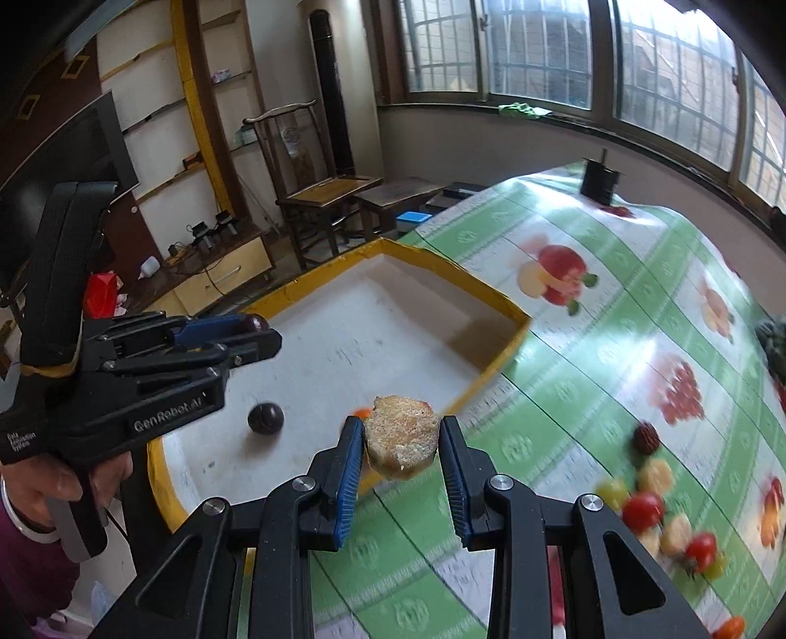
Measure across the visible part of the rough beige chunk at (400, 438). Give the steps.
Real span ~ 3.2 cm
Opposite edges: (399, 479), (402, 397)
Apparent span = sqrt((402 - 399)**2 + (479 - 397)**2) = 82 px
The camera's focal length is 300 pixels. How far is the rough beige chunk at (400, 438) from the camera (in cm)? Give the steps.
Distance = focal length * real span / apparent span = 300 * 3.2 / 82 = 11.7 cm
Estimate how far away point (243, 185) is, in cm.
154.5
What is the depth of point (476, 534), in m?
0.061
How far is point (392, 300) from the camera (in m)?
0.293
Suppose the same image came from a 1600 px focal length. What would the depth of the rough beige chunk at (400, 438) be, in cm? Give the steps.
Distance = focal length * real span / apparent span = 1600 * 3.2 / 82 = 62.4 cm
